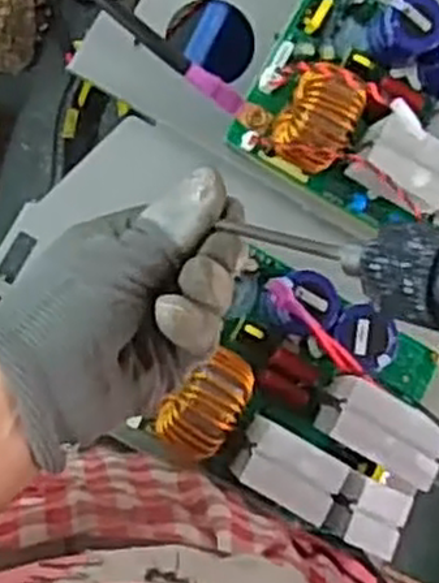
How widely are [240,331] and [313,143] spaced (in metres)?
0.113

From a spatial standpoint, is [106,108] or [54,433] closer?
[54,433]

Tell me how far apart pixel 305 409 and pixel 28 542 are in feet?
0.584

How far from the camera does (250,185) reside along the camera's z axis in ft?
1.756

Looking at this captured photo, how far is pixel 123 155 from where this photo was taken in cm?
52.9

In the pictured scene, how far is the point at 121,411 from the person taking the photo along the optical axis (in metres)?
0.366

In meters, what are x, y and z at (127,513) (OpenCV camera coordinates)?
(-0.041, 0.097, 0.417)

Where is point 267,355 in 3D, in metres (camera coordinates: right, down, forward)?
(0.026, 0.035, 0.524)

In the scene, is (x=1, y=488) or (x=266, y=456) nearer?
(x=1, y=488)

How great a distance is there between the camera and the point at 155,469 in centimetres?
48.1

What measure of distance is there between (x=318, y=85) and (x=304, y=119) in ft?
0.067

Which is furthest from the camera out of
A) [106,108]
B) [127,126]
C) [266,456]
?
[106,108]

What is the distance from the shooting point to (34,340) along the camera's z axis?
33.8 centimetres

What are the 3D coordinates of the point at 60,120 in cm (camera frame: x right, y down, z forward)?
(-10.4, -11.2, 58.6)

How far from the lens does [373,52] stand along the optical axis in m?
0.538

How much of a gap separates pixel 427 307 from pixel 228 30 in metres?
0.317

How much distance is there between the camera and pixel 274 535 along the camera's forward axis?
0.440 m

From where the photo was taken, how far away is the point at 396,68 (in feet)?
1.777

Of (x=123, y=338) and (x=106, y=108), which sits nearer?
(x=123, y=338)

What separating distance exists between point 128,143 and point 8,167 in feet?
0.371

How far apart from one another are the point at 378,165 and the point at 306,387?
0.129 metres

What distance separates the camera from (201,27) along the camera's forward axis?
0.543 metres

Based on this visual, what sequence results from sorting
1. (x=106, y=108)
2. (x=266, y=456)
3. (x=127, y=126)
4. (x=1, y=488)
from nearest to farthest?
1. (x=1, y=488)
2. (x=266, y=456)
3. (x=127, y=126)
4. (x=106, y=108)
